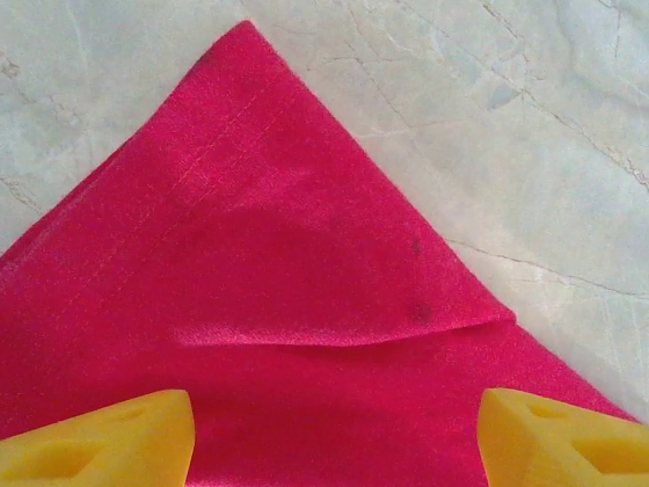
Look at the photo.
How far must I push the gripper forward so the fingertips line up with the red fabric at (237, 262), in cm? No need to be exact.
4
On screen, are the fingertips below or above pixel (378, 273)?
Below.
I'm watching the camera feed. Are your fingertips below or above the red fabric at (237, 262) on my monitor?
Below.
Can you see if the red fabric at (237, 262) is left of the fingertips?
Yes.
